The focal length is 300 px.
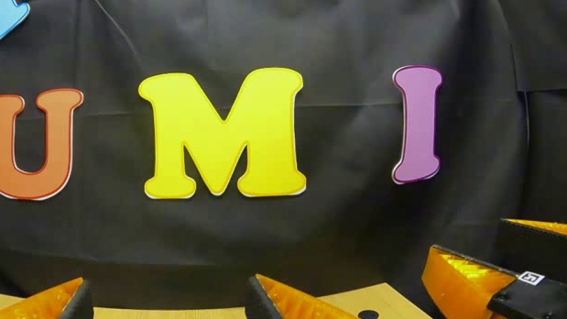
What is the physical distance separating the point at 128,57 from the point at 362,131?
0.45m

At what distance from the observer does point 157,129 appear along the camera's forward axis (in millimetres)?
448

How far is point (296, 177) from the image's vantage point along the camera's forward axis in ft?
1.74

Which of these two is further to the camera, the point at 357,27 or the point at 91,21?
the point at 357,27

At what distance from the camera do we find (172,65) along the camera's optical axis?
0.44m

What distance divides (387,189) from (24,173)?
70.2cm

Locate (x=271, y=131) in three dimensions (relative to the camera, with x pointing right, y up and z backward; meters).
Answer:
(-0.020, 0.054, -0.509)

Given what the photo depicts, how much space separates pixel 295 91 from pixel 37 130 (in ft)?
1.58

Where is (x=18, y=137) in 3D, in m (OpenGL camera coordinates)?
(-0.471, 0.047, -0.369)

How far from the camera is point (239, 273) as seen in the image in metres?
0.53

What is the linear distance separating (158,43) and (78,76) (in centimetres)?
16.1

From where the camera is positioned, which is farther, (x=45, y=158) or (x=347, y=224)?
(x=347, y=224)

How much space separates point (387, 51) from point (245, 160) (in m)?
0.38

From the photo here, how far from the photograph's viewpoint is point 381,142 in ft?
1.78

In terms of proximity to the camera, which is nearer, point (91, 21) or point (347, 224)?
point (91, 21)

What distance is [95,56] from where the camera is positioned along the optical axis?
40.5 centimetres

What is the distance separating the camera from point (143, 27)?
0.42 metres

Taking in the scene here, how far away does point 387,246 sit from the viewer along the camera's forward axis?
57.6 cm

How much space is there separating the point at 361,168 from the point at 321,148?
0.09 meters

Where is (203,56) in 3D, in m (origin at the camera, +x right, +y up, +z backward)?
(-0.125, 0.200, -0.457)

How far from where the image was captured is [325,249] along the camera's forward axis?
56.4cm
